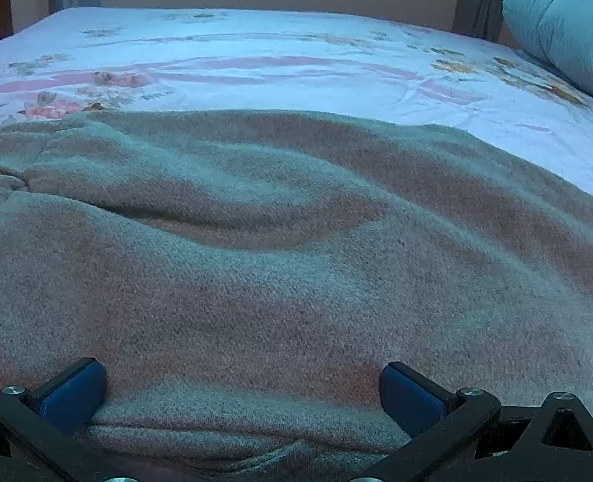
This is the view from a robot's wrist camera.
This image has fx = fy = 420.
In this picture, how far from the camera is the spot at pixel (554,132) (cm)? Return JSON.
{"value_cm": 44.5}

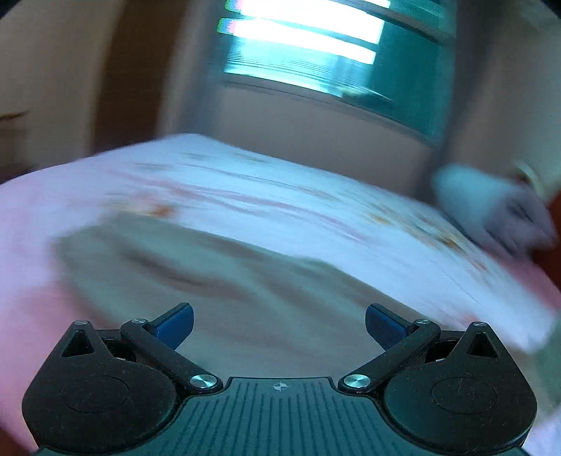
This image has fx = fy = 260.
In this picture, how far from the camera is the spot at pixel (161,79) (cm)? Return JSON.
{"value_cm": 153.5}

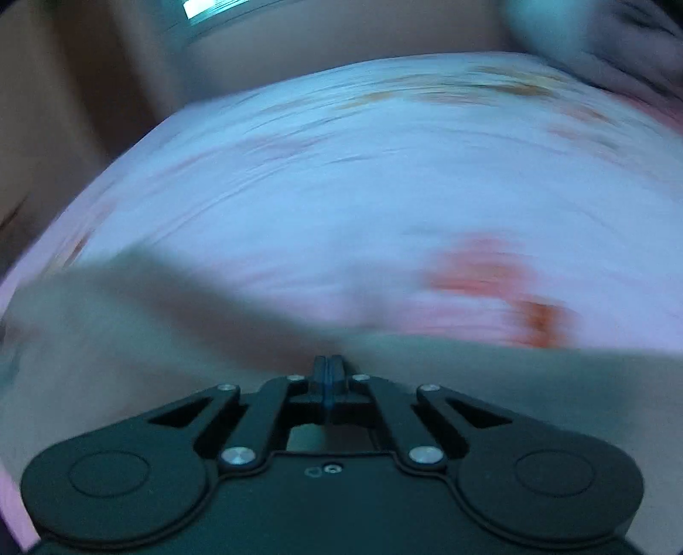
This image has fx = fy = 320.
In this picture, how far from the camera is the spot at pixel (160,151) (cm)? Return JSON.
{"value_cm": 67.6}

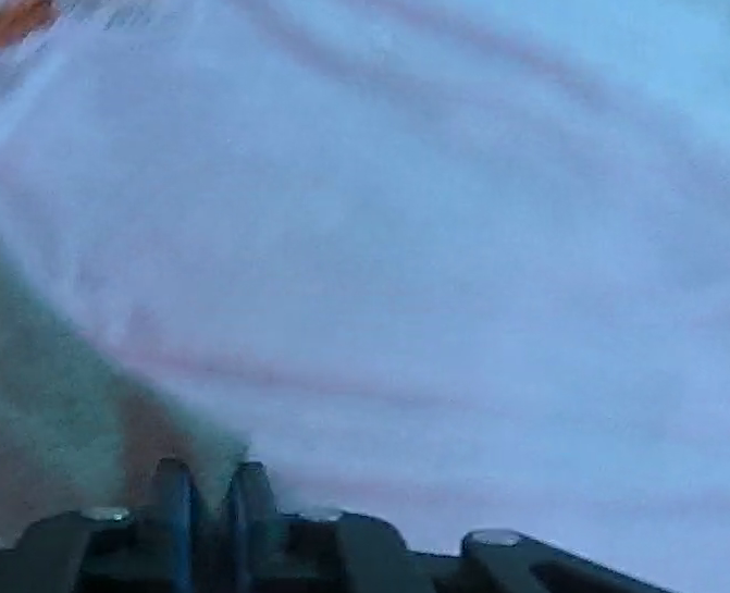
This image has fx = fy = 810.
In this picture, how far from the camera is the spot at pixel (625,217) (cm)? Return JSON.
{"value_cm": 29.1}

